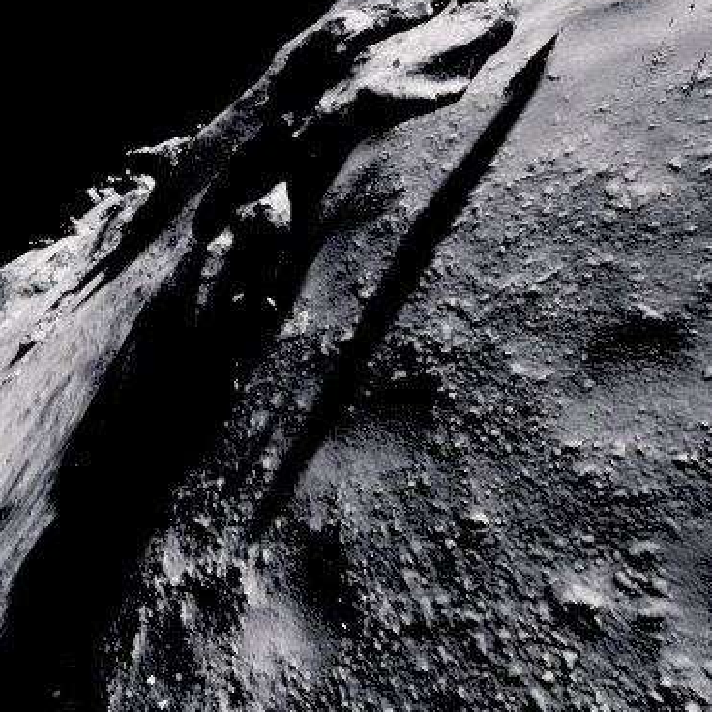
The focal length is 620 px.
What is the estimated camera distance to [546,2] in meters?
5.16

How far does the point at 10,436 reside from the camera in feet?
86.6

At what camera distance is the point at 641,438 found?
8.32 ft

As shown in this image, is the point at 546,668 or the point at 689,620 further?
the point at 546,668

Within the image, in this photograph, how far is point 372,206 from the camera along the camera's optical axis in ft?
17.0

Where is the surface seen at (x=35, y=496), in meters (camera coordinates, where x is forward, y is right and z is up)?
(12.37, -6.29, -2.65)

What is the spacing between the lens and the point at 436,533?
3.08 meters

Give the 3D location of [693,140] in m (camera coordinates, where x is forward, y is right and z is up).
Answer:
(2.96, 1.64, 1.07)

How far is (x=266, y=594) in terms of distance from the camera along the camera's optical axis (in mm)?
3765

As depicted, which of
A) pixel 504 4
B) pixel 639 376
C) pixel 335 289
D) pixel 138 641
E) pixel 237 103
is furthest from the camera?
pixel 237 103

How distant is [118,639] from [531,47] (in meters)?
5.29

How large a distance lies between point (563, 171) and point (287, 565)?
2811 millimetres

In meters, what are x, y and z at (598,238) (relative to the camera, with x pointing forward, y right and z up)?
(3.13, 1.23, 0.61)

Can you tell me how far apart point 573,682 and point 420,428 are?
1402 millimetres

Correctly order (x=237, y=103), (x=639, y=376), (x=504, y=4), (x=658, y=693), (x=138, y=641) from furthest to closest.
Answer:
(x=237, y=103) > (x=504, y=4) > (x=138, y=641) > (x=639, y=376) > (x=658, y=693)

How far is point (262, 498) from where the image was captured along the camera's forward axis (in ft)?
14.1

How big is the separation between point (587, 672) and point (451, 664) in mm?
594

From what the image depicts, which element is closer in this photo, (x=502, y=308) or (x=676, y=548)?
(x=676, y=548)

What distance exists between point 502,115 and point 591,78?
717mm

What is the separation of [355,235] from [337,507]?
239 cm

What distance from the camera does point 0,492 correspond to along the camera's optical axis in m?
20.8

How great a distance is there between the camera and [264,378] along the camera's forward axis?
5.05 meters

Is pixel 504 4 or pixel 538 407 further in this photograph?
pixel 504 4
